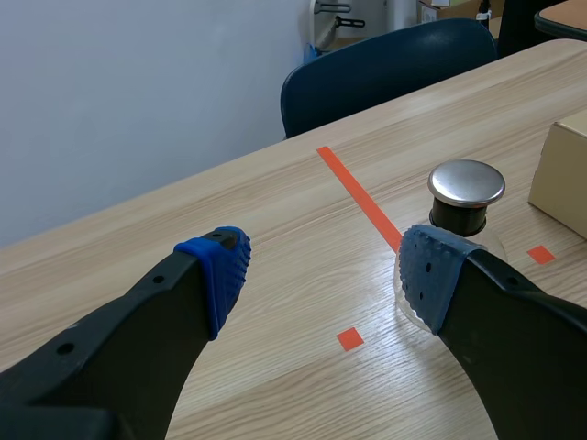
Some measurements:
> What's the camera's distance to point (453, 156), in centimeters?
50.2 cm
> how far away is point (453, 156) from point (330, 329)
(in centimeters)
30.9 cm
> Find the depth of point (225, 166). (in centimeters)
61.5 cm
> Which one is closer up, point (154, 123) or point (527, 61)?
Point (527, 61)
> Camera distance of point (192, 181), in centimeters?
60.6 cm
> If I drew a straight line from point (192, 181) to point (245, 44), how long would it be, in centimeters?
102.7 cm
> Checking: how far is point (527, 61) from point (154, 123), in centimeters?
88.4 cm
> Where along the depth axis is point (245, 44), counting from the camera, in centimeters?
140.6 cm
